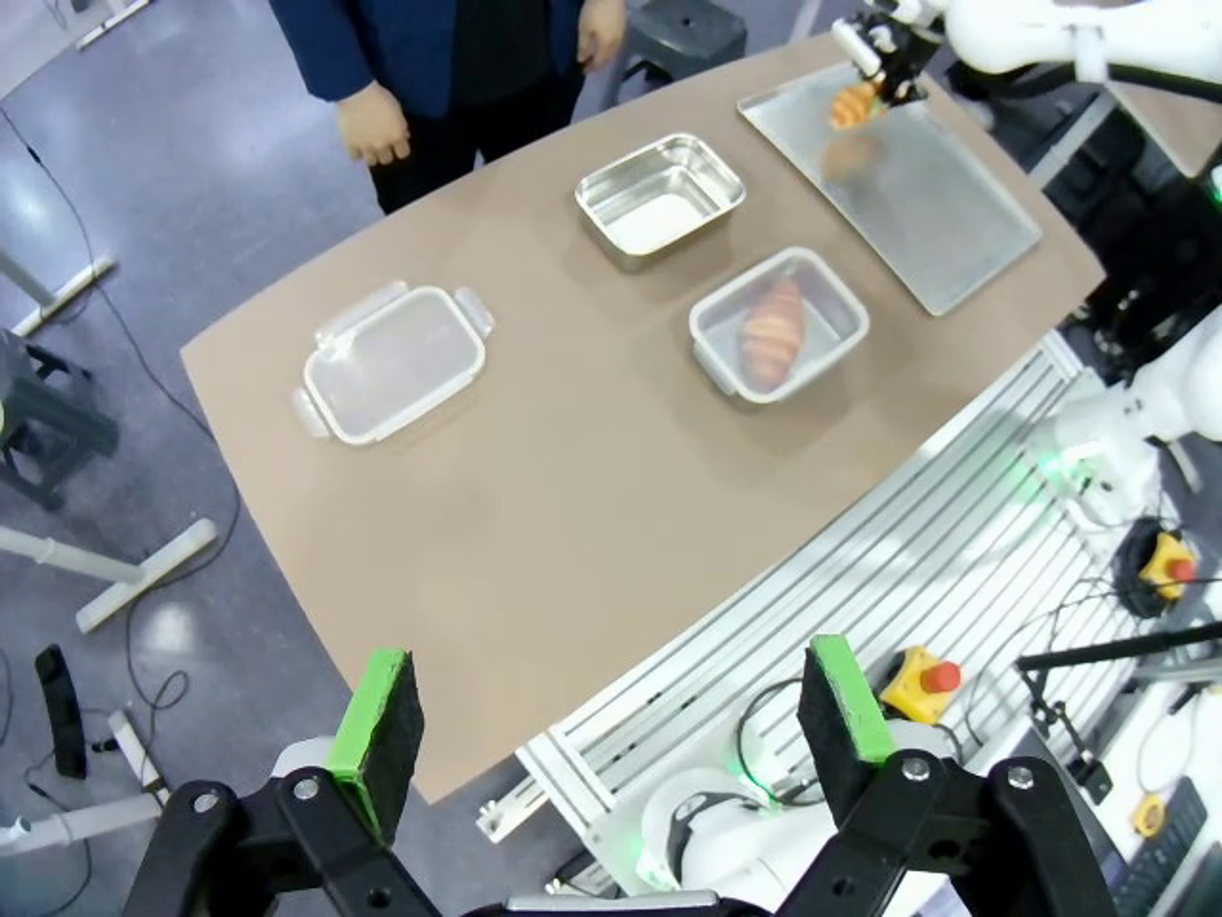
depth from camera for the bread at column 774, row 329
A) 73.8 cm B) 154.3 cm
=> A
Of the lid at column 405, row 348 and the metal tray at column 944, row 224, which one is farther from the camera?
A) the lid B) the metal tray
=> B
What's the length of the vector from the metal tray at column 944, row 224 to the container at column 655, row 199?
A) 41.5 cm B) 62.4 cm C) 27.6 cm
=> A
